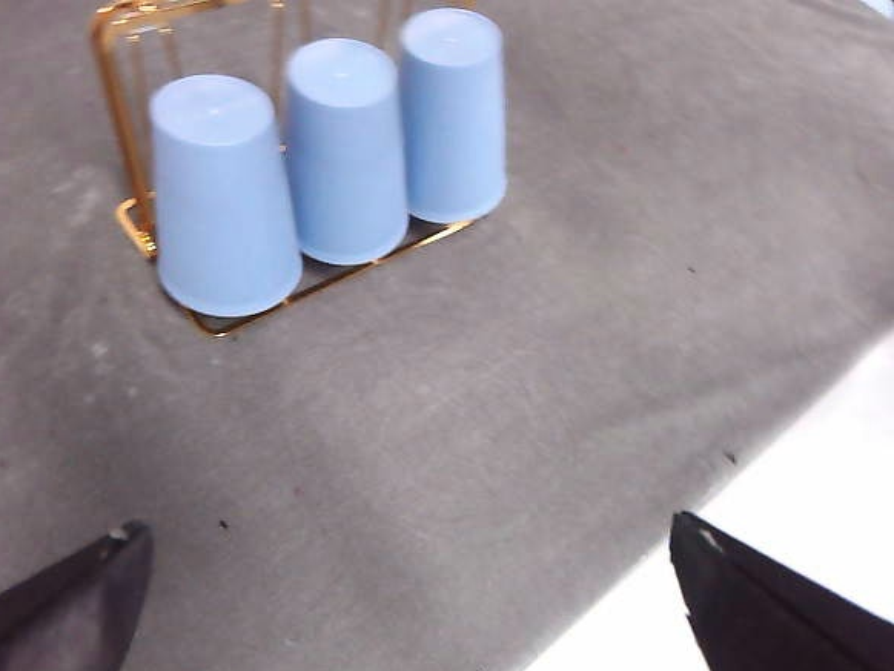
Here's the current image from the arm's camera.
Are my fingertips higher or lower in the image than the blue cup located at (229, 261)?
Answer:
lower
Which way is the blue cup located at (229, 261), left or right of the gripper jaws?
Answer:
left
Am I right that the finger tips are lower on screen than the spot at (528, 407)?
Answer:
yes
